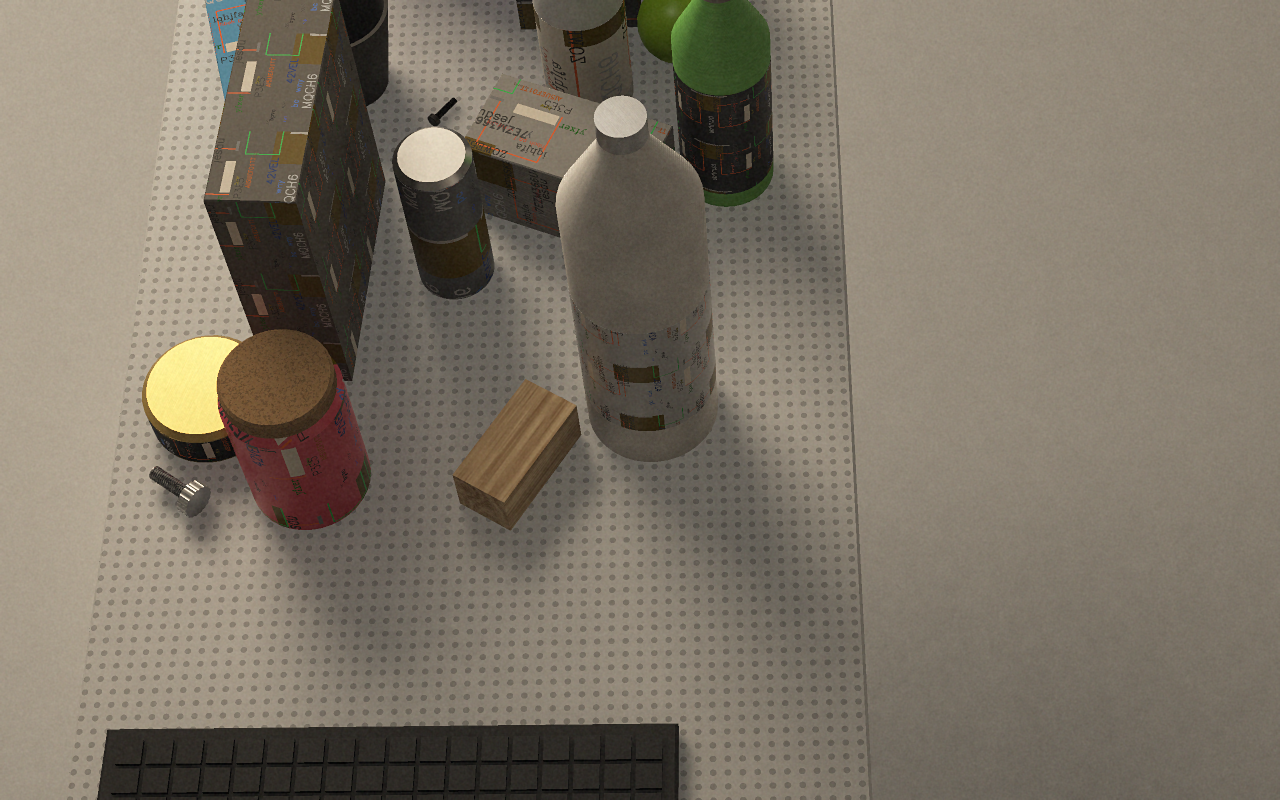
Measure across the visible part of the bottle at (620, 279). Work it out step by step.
Real size ≈ 8.5 cm
Opposite edges: (568, 283), (709, 273)
Size in the image = sqrt((709 - 568)^2 + (283 - 273)^2) = 141 px
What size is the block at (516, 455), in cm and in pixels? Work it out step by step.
Real size ≈ 9.3 cm
Opposite edges: (475, 511), (559, 397)
Size in the image = sqrt((559 - 475)^2 + (511 - 397)^2) = 142 px
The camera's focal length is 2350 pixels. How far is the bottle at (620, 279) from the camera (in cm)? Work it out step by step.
Depth = focal length * real size / size in the image = 2350 * 8.5 / 141 = 141.7 cm
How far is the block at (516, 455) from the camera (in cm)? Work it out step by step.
Depth = focal length * real size / size in the image = 2350 * 9.3 / 142 = 153.9 cm
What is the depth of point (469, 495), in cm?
153.3
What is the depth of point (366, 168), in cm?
163.3
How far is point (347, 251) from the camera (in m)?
1.581
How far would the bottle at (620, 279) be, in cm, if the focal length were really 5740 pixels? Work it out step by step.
Depth = focal length * real size / size in the image = 5740 * 8.5 / 141 = 346.0 cm
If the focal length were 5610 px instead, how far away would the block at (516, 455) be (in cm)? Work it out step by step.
Depth = focal length * real size / size in the image = 5610 * 9.3 / 142 = 367.4 cm
